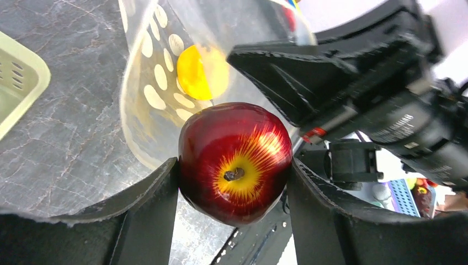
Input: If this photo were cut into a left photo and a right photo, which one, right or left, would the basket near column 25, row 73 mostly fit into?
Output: left
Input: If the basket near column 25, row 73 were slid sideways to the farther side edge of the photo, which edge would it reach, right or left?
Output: right
